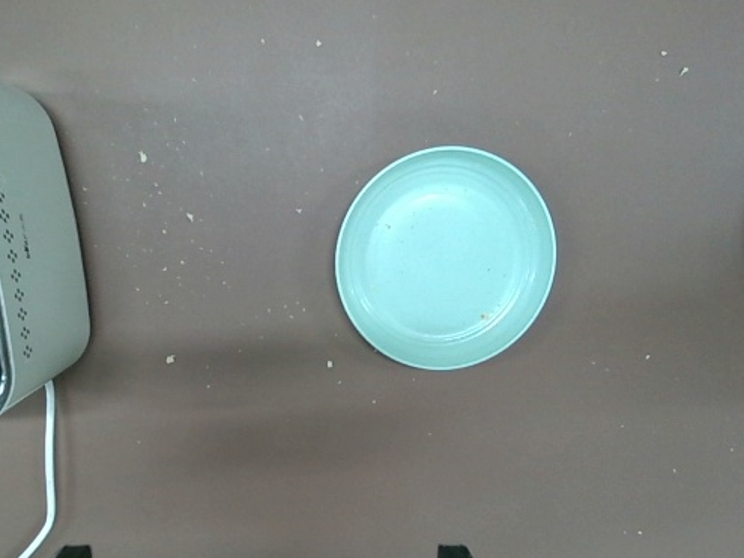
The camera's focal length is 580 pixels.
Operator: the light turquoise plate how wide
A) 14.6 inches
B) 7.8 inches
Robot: B
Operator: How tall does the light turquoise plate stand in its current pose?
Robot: 0.7 inches
